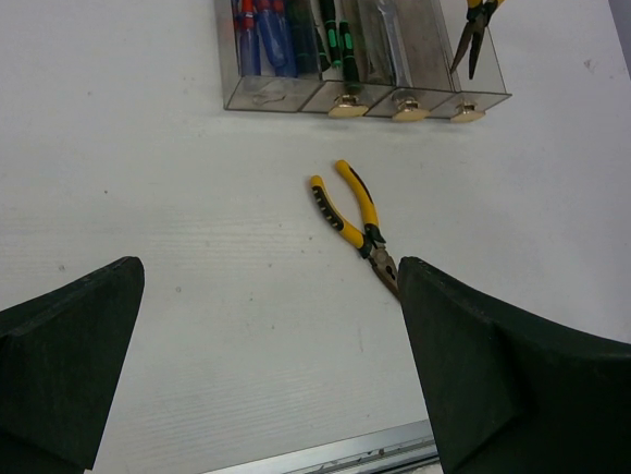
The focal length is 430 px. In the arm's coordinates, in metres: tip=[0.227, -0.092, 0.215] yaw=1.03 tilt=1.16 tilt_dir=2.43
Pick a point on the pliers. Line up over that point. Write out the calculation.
Pliers: at (480, 11)
Where the gripper would land: (184, 299)
Offset right in the image ≈ 0.260 m
Offset up in the image ≈ 0.278 m
Image right, in the arm's axes = (cos(yaw), sin(yaw)) = (cos(1.03), sin(1.03)) = (0.515, 0.857)
Image up, in the arm's axes = (-sin(yaw), cos(yaw)) = (-0.857, 0.515)
Move = offset right * image right + offset up * image up = 0.260 * (0.515, 0.857) + 0.278 * (-0.857, 0.515) = (-0.104, 0.366) m
New position = tip + move = (0.227, -0.092) + (-0.104, 0.366) = (0.123, 0.274) m
Length of the move = sqrt((-0.104)^2 + 0.366^2) = 0.380 m
Already lined up (within 0.02 m)? 0.380 >= 0.02, so no
